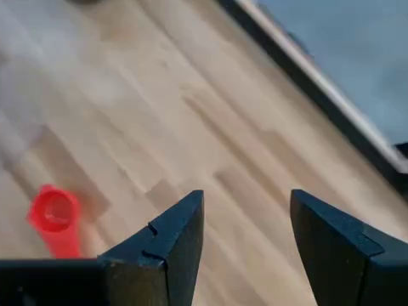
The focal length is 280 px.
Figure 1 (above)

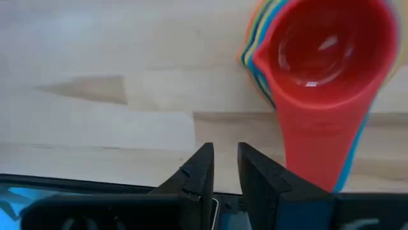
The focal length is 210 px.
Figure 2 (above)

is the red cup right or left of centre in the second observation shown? right
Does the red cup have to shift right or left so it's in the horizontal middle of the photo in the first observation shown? right
